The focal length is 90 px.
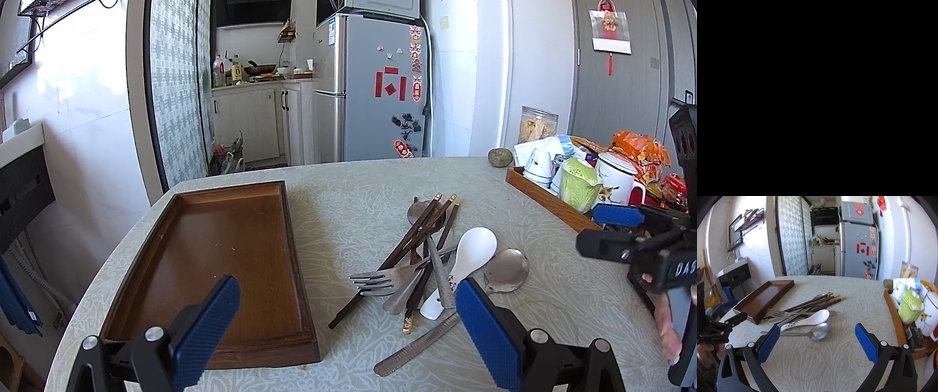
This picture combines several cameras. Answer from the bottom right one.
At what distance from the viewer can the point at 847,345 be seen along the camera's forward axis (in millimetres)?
170

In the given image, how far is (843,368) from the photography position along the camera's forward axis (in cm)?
12.8

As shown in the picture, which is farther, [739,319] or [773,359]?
[773,359]

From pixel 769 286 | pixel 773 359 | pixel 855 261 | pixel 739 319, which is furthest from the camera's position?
pixel 855 261

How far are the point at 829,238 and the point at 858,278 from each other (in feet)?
7.502

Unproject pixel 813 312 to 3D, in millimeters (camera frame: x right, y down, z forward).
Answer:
(-9, 42, 258)

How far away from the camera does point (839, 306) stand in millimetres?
286

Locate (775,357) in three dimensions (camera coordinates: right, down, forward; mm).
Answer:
(-89, 127, 154)

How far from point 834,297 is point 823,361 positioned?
19.9 cm

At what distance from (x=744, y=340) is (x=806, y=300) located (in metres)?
0.252

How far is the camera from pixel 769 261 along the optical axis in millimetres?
753

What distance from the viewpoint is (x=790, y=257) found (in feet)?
3.911

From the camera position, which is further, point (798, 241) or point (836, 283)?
point (798, 241)

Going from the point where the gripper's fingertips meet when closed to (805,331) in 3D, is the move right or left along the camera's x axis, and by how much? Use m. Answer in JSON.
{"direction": "left", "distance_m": 0.029}

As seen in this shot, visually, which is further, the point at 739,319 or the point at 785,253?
the point at 785,253

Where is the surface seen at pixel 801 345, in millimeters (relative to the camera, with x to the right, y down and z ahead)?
(-35, 105, 181)

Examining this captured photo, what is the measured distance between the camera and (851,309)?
0.268 meters

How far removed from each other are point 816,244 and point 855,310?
2235mm

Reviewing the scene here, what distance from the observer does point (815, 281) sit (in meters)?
0.468

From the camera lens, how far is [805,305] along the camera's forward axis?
0.281 metres

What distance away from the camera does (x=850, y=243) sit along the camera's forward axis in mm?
739

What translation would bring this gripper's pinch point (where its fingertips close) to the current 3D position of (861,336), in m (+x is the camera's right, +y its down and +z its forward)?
(0.049, 0.008, -0.040)

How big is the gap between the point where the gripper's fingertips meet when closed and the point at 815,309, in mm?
142

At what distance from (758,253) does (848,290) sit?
0.915 metres

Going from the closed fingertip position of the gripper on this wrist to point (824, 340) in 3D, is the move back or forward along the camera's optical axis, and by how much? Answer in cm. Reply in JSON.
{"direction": "forward", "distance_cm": 5.8}

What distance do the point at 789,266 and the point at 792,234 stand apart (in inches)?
20.91

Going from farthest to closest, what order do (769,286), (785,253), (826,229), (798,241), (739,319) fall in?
(826,229), (798,241), (785,253), (769,286), (739,319)
